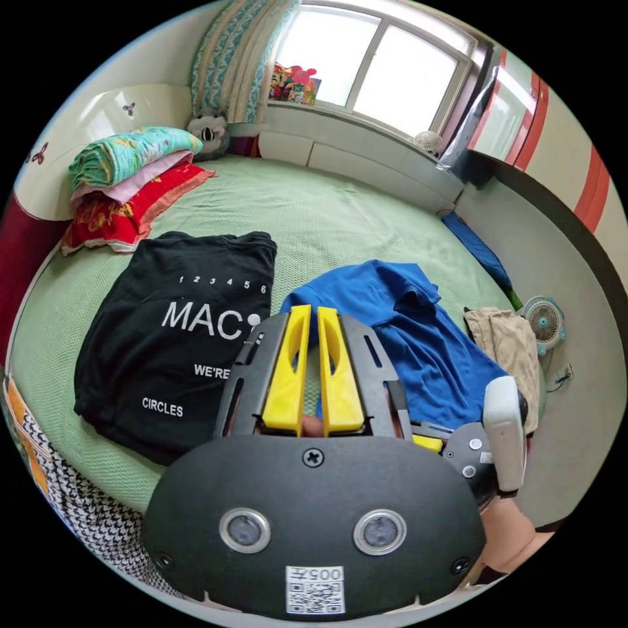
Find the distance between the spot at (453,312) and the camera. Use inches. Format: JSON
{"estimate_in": 21.1}
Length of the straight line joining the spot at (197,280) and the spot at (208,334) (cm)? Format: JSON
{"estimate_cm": 10.7}
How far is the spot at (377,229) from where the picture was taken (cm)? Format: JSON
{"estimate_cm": 74.8}
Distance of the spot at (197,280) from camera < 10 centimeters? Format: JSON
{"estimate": false}
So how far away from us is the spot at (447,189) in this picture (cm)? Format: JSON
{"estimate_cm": 129.0}
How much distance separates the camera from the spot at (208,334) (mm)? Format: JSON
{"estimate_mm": 253}
